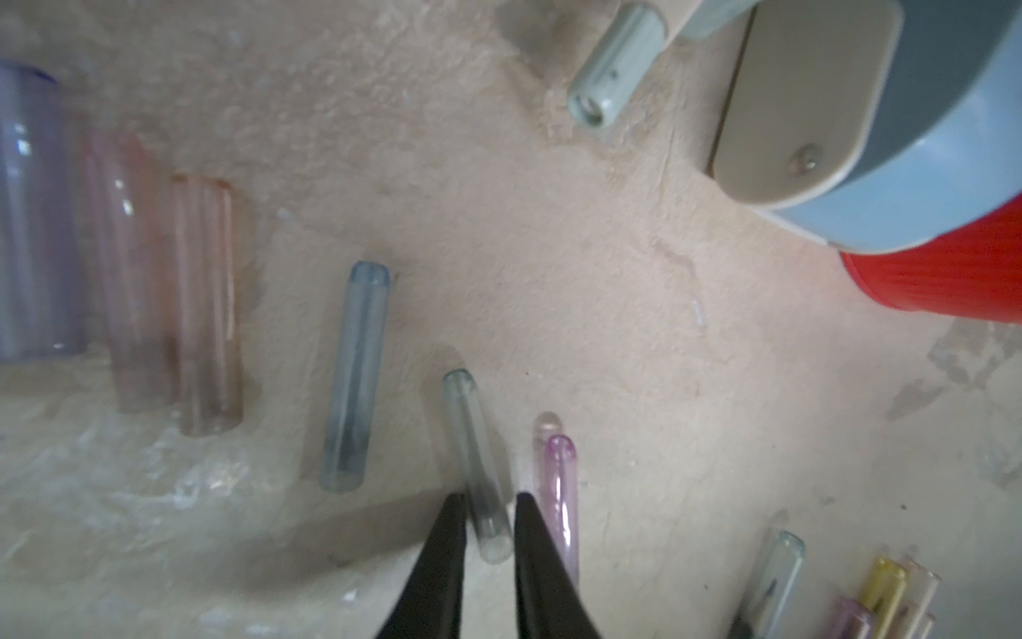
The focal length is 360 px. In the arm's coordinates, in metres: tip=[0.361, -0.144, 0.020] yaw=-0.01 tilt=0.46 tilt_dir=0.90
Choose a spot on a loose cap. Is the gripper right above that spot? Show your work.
Loose cap: pixel (475, 465)
Going straight down, the gripper lands at: (494, 512)
Offset right in the image ≈ -0.006 m
Offset up in the image ≈ 0.015 m
Image right, in the arm's axes = (cos(yaw), sin(yaw)) = (cos(-0.01), sin(-0.01)) = (1.000, -0.010)
Image up, in the arm's axes = (-sin(yaw), cos(yaw)) = (0.010, 1.000)
Move = offset right × image right + offset up × image up = -0.006 × (1.000, -0.010) + 0.015 × (0.010, 1.000) = (-0.006, 0.015) m
Goal = tip + move = (0.361, -0.144) + (-0.006, 0.015) = (0.355, -0.129) m
Distance to move = √((-0.006)² + 0.015²) = 0.016 m
Lined up (within 0.02 m)? 0.016 < 0.02, so yes
